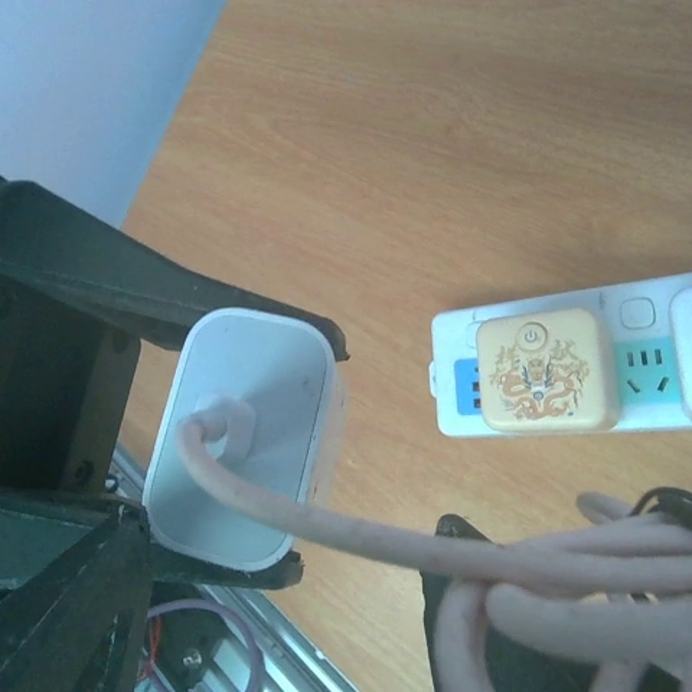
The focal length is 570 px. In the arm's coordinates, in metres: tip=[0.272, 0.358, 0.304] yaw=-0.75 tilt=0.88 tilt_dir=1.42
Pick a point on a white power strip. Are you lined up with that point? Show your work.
White power strip: at (661, 366)
Going straight down, the gripper lands at: (287, 542)
Offset right in the image ≈ 0.053 m
Offset up in the image ≈ 0.067 m
Image right, in the arm's axes = (cos(yaw), sin(yaw)) = (cos(-0.75), sin(-0.75)) = (0.732, -0.682)
Image up, in the arm's axes = (-sin(yaw), cos(yaw)) = (0.682, 0.732)
Move = offset right * image right + offset up * image up = 0.053 * (0.732, -0.682) + 0.067 * (0.682, 0.732) = (0.084, 0.013) m
Target = tip + move = (0.272, 0.358) + (0.084, 0.013) = (0.356, 0.371) m
Length of the move = sqrt(0.084^2 + 0.013^2) = 0.085 m
Lined up (within 0.02 m)? 0.085 >= 0.02, so no
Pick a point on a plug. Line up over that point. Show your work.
Plug: at (257, 368)
Going straight down, the gripper lands at: (287, 542)
Offset right in the image ≈ -0.003 m
Offset up in the image ≈ 0.029 m
Image right, in the arm's axes = (cos(yaw), sin(yaw)) = (cos(-0.75), sin(-0.75)) = (0.732, -0.682)
Image up, in the arm's axes = (-sin(yaw), cos(yaw)) = (0.682, 0.732)
Move = offset right * image right + offset up * image up = -0.003 * (0.732, -0.682) + 0.029 * (0.682, 0.732) = (0.018, 0.023) m
Target = tip + move = (0.272, 0.358) + (0.018, 0.023) = (0.290, 0.381) m
Length of the move = sqrt(0.018^2 + 0.023^2) = 0.029 m
Lined up to begin with (within 0.02 m)? 0.029 >= 0.02, so no
